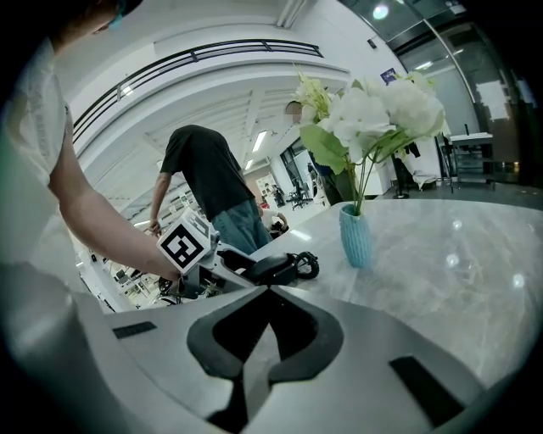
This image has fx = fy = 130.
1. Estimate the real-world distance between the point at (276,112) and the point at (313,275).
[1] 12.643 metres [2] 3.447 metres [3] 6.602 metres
2
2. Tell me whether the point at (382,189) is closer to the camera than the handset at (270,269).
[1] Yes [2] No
2
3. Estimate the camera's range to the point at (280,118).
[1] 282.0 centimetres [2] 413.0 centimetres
1
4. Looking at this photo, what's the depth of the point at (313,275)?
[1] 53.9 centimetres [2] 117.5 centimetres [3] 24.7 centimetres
3
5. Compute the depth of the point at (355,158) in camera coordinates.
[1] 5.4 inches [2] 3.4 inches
2
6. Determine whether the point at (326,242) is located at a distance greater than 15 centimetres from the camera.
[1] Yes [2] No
1
